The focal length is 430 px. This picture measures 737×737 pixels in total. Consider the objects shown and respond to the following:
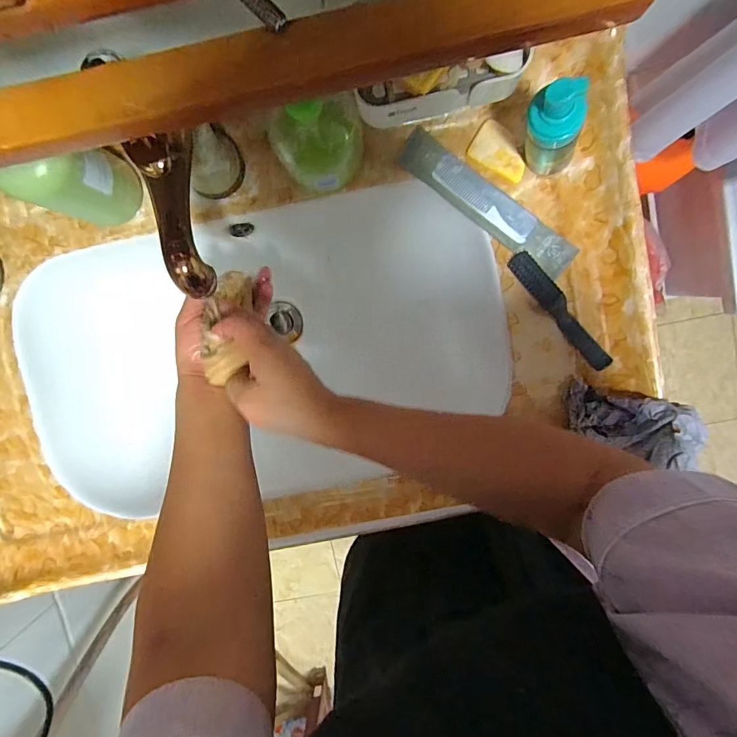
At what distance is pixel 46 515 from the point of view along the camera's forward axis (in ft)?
1.734

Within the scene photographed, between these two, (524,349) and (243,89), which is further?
(524,349)

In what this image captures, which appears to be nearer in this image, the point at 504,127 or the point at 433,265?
the point at 504,127

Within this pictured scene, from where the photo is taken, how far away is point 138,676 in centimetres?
28.5

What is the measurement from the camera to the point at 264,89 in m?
0.208

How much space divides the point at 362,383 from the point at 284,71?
0.451m

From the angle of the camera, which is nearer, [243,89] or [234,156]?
[243,89]

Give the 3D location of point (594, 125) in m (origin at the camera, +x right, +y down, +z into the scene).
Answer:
(0.225, -0.242, 0.431)

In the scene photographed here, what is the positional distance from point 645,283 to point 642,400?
0.118m

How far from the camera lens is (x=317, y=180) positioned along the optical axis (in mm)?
436

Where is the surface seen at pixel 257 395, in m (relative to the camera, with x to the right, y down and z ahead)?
(-0.087, 0.022, 0.342)

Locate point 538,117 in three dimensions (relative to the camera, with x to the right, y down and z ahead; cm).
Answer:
(14.1, -20.8, 35.8)

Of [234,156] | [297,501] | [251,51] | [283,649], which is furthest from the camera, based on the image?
[283,649]

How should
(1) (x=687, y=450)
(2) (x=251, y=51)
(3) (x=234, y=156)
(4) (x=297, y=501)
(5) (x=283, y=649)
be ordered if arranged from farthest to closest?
(5) (x=283, y=649) → (4) (x=297, y=501) → (3) (x=234, y=156) → (1) (x=687, y=450) → (2) (x=251, y=51)

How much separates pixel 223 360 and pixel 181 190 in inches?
5.44

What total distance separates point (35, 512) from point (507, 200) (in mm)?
656

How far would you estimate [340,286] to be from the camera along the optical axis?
0.604 meters

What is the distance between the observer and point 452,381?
1.813ft

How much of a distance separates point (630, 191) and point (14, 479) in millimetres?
739

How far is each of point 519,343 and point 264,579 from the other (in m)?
0.353

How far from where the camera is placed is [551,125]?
1.172ft

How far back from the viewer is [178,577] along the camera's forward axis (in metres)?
0.317

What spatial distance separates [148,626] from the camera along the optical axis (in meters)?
0.300
